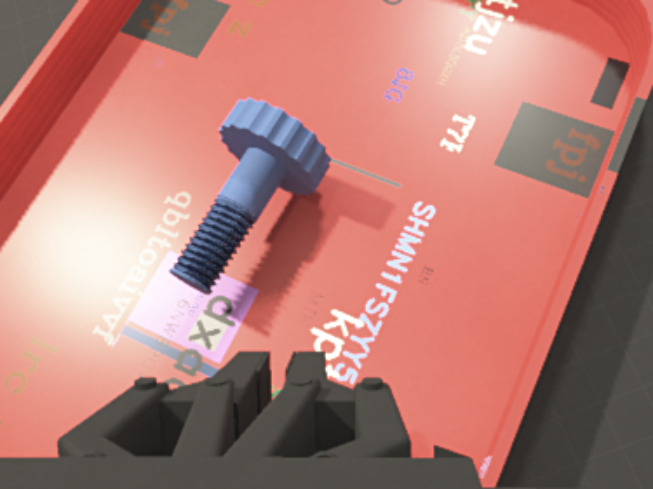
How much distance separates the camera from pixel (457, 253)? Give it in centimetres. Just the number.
20.6
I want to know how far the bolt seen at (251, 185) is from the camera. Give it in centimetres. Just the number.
19.8
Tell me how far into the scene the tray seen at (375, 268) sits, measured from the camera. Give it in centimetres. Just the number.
20.8
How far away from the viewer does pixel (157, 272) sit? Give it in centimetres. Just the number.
22.0
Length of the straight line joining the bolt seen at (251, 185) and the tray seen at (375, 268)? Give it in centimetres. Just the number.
5.1
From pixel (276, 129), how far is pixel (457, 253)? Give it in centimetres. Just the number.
7.5
